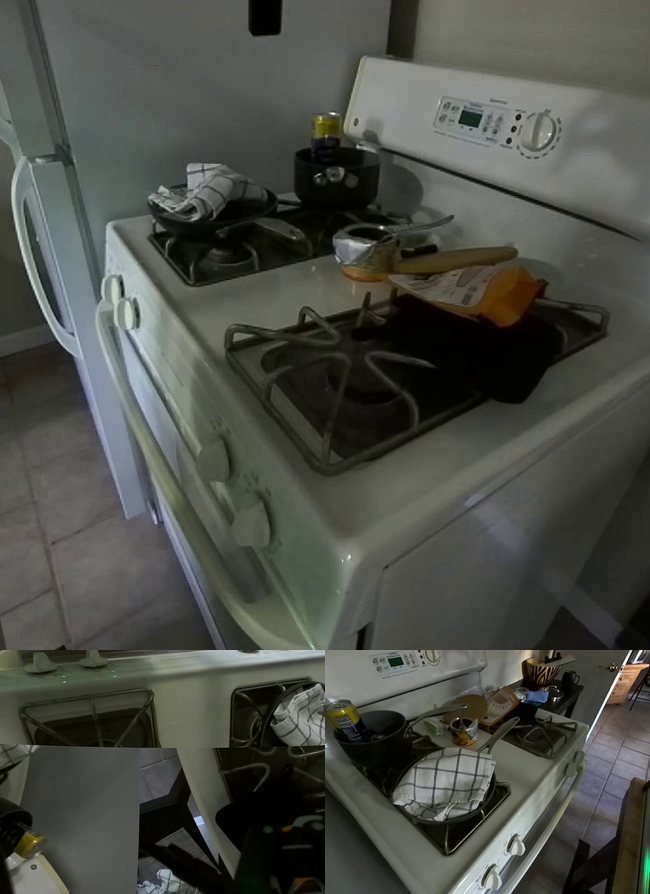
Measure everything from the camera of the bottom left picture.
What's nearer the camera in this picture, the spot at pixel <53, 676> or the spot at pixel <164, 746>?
the spot at pixel <53, 676>
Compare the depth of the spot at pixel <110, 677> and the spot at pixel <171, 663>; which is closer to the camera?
the spot at pixel <110, 677>
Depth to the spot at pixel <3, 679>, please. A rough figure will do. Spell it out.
forty-one centimetres
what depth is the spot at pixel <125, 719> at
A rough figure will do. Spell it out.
forty-five centimetres
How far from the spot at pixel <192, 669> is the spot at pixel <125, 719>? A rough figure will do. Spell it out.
fifteen centimetres
